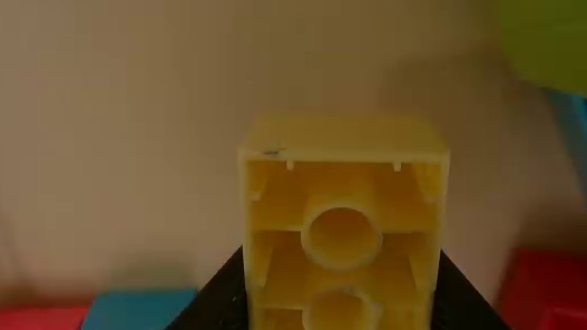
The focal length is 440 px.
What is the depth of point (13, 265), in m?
0.13
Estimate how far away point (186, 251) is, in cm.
12.8
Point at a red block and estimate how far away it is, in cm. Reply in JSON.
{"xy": [579, 310], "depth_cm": 9.6}
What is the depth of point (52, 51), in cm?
11.2
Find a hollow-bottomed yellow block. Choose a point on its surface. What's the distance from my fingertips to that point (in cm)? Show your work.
Where the fingertips would meet: pixel (334, 266), depth ≈ 9.5 cm
Hollow-bottomed yellow block: pixel (343, 193), depth ≈ 7.0 cm
Ahead = object depth - fingertip depth = 7.0 - 9.5 = -2.5 cm
Right of the fingertips ≈ 0.1 cm
Down from the fingertips ≈ -2.1 cm
Total distance = sqrt(ahead^2 + right^2 + down^2) = sqrt((-2.5)^2 + 0.1^2 + (-2.1)^2) = 3.3 cm
